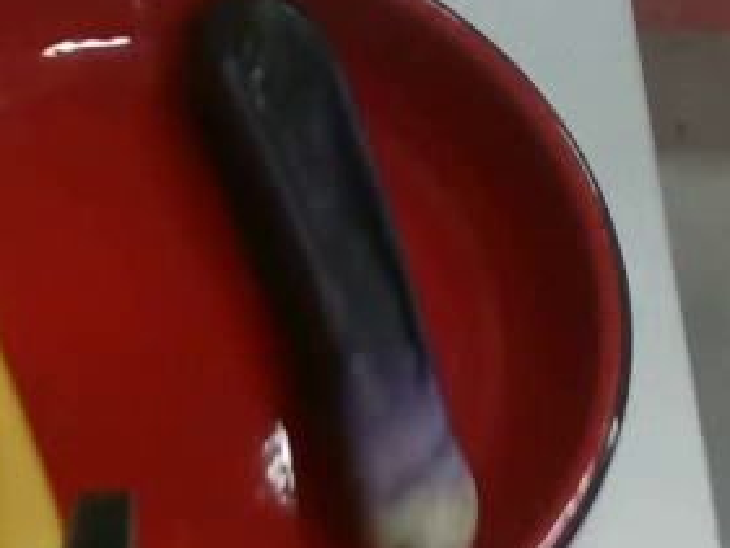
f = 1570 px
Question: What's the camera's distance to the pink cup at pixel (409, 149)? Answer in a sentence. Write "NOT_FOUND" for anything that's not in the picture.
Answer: NOT_FOUND

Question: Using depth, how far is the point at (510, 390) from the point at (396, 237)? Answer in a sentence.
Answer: The distance is about 2.1 in.

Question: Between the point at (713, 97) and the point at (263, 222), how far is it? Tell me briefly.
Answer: Looks like 36.5 in.

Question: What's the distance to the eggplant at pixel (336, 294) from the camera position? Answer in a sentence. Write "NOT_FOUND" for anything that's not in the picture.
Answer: It's 16.6 in away.

